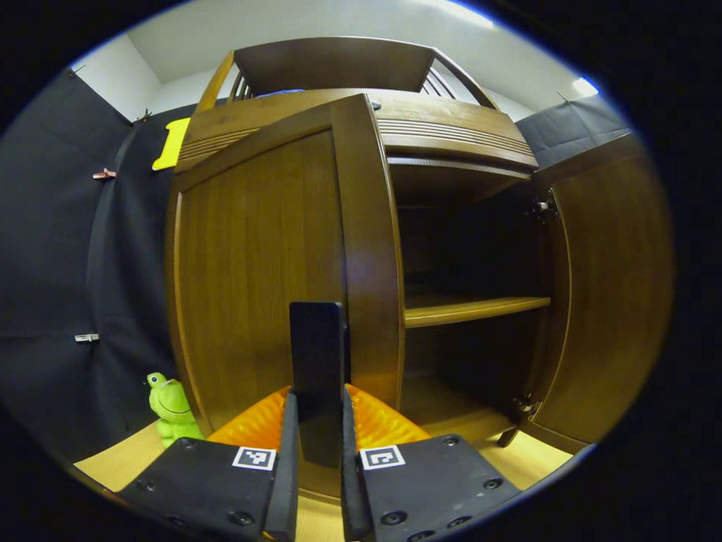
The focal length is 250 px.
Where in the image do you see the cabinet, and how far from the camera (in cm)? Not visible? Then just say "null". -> column 438, row 135, 28.4 cm
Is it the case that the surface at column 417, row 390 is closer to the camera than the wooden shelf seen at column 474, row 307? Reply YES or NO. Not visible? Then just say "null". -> NO
